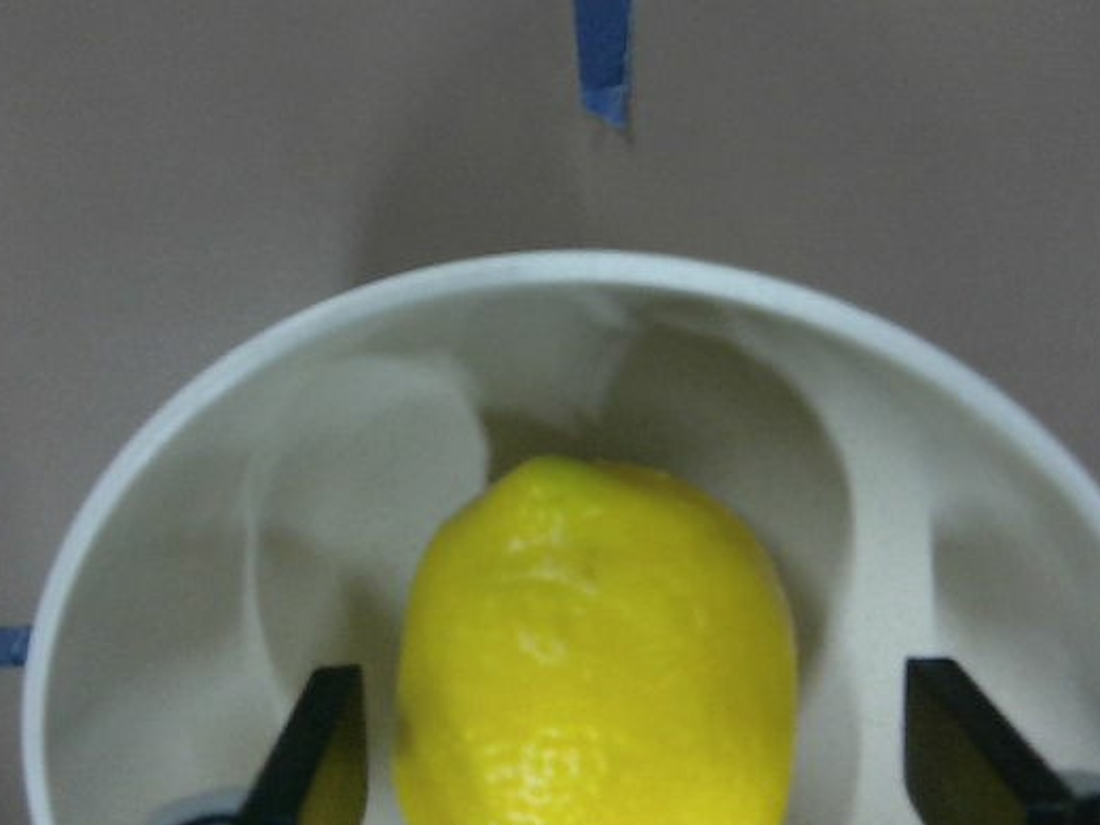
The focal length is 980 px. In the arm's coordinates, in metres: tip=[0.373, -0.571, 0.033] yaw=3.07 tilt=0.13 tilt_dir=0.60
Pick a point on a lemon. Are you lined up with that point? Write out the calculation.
Lemon: at (597, 686)
Where the gripper would land: (628, 692)
Gap right in the image ~ -0.003 m
Gap up in the image ~ 0.017 m
Image right, in the arm's axes = (cos(yaw), sin(yaw)) = (cos(3.07), sin(3.07)) = (-0.997, 0.072)
Image up, in the arm's axes = (-sin(yaw), cos(yaw)) = (-0.072, -0.997)
Move = gap right * image right + gap up * image up = -0.003 * (-0.997, 0.072) + 0.017 * (-0.072, -0.997) = (0.002, -0.017) m
New position = tip + move = (0.373, -0.571) + (0.002, -0.017) = (0.375, -0.588) m
Length of the move = sqrt(0.002**2 + (-0.017)**2) = 0.017 m
Lined up (within 0.02 m)? 0.017 < 0.02, so yes
